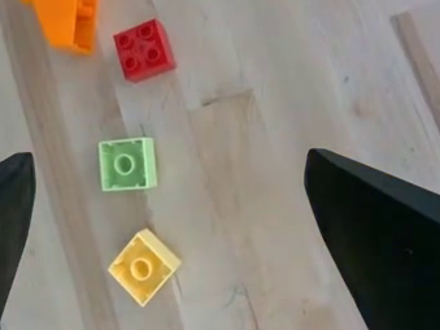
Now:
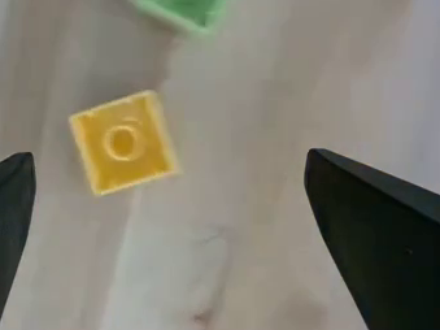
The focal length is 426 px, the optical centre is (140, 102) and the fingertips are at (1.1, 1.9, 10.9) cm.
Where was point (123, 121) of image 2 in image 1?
[135, 256]
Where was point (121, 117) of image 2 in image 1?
[133, 255]
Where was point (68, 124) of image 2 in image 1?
[109, 272]
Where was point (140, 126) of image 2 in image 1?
[145, 254]
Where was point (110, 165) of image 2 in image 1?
[142, 284]
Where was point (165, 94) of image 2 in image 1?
[155, 223]
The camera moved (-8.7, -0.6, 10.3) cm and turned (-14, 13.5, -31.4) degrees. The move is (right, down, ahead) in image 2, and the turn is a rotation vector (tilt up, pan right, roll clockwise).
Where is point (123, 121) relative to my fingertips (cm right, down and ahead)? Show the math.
Same point in image 1: (135, 256)
Lens distortion: small
With the camera's turn undone = (135, 256) rotated by (14, -13.5, 31.4) degrees = (-13, 103)
Disparity in x = -13 - 123 = -136 px
Pixels from centre = -13 - 140 = -153 px
Depth = (focal length * move right - pixels from centre * move ahead) / disparity = (426 * (-8.7) - (-153) * 10.3) / (-136) = (-3706.2 - (-1575.9)) / (-136) = -2130.3 / (-136) = 15.7 cm
Right of the camera = (x - centre x) * depth / focal length = (123 - 140) * 15.7 / 426 = -0.6 cm
Down from the camera = (y - centre y) * depth / focal length = (121 - 102) * 15.7 / 426 = 0.7 cm
Offset = (right, down, depth) - fingertips = (-0.6, 0.7, 15.7) - (1.1, 1.9, 10.9) = (-1.7, -1.2, 4.8) cm
Between the fingers? no
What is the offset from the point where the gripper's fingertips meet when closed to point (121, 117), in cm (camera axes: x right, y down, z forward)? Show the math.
Same point in image 1: (133, 255)
Lens distortion: small
With the camera's turn undone = (133, 255) rotated by (14, -13.5, 31.4) degrees = (-14, 101)
Disparity in x = -14 - 121 = -135 px
Pixels from centre = -14 - 140 = -154 px
Depth = (focal length * move right - pixels from centre * move ahead) / disparity = (426 * (-8.7) - (-154) * 10.3) / (-135) = (-3706.2 - (-1586.2)) / (-135) = -2120 / (-135) = 15.7 cm
Right of the camera = (x - centre x) * depth / focal length = (121 - 140) * 15.7 / 426 = -0.7 cm
Down from the camera = (y - centre y) * depth / focal length = (117 - 102) * 15.7 / 426 = 0.6 cm
Offset = (right, down, depth) - fingertips = (-0.7, 0.6, 15.7) - (1.1, 1.9, 10.9) = (-1.8, -1.3, 4.8) cm
Between the fingers? no
